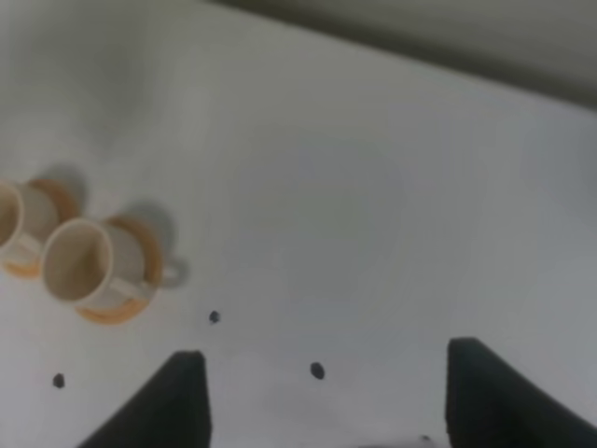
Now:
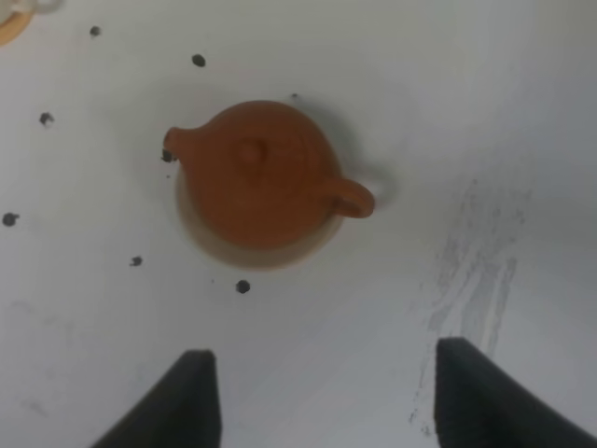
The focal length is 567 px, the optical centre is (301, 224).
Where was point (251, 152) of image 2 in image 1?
out of view
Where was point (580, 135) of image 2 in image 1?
out of view
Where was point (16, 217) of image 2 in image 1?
out of view
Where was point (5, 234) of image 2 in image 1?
out of view
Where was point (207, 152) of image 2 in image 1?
out of view
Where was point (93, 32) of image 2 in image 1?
[217, 316]
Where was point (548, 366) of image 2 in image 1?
out of view
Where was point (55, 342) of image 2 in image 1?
out of view
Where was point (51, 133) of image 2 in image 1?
hidden
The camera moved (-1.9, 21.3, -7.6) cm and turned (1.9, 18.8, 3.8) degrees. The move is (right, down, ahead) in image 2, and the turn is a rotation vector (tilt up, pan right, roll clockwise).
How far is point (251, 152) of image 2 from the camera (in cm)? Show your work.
Same point in image 1: out of view, so can't triangulate
Estimated depth ≈ 30.0 cm
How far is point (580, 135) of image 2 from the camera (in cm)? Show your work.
Same point in image 1: out of view, so can't triangulate
Estimated depth ≈ 37.8 cm
